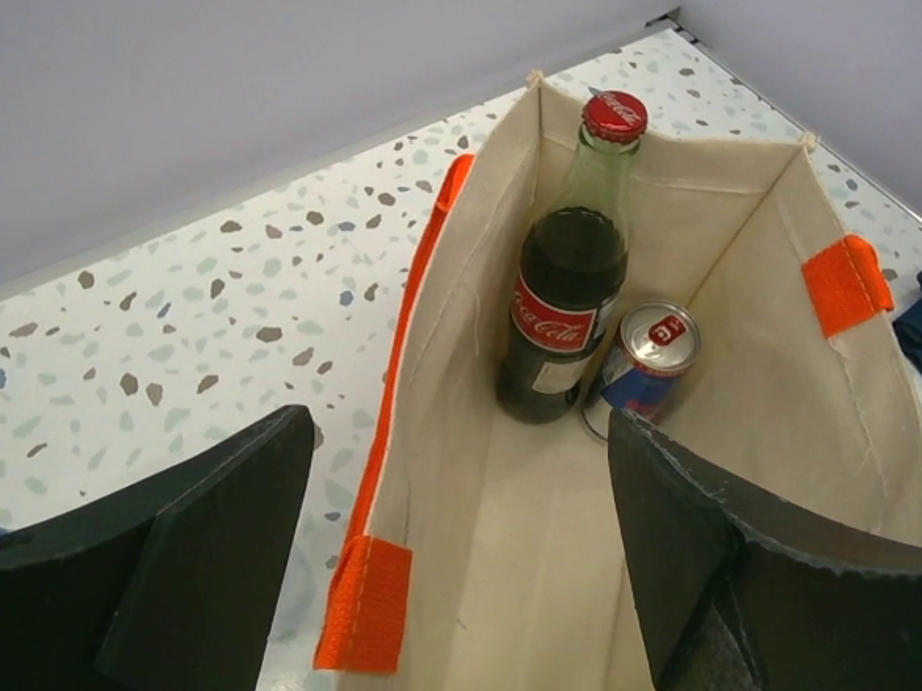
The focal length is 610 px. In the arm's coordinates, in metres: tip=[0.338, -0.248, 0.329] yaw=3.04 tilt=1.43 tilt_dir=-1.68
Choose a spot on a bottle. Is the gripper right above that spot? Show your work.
Bottle: at (574, 255)
Going straight down, the gripper lands at: (458, 612)
Error right in the image ≈ 0.058 m
Error up in the image ≈ 0.144 m
Image right, in the arm's axes = (cos(yaw), sin(yaw)) = (cos(3.04), sin(3.04)) = (-0.995, 0.101)
Image up, in the arm's axes = (-sin(yaw), cos(yaw)) = (-0.101, -0.995)
Move = error right × image right + error up × image up = 0.058 × (-0.995, 0.101) + 0.144 × (-0.101, -0.995) = (-0.072, -0.137) m
Goal = tip + move = (0.338, -0.248) + (-0.072, -0.137) = (0.266, -0.385) m
Distance to move = √((-0.072)² + (-0.137)²) = 0.155 m
Lined up (within 0.02 m)? 0.155 ≥ 0.02, so no
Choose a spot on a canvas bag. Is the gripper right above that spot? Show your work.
Canvas bag: at (479, 580)
Going straight down, the gripper lands at: (458, 612)
Error right in the image ≈ 0.015 m
Error up in the image ≈ 0.021 m
Image right, in the arm's axes = (cos(yaw), sin(yaw)) = (cos(3.04), sin(3.04)) = (-0.995, 0.101)
Image up, in the arm's axes = (-sin(yaw), cos(yaw)) = (-0.101, -0.995)
Move = error right × image right + error up × image up = 0.015 × (-0.995, 0.101) + 0.021 × (-0.101, -0.995) = (-0.017, -0.019) m
Goal = tip + move = (0.338, -0.248) + (-0.017, -0.019) = (0.321, -0.267) m
Distance to move = √((-0.017)² + (-0.019)²) = 0.025 m
Lined up (within 0.02 m)? 0.025 ≥ 0.02, so no
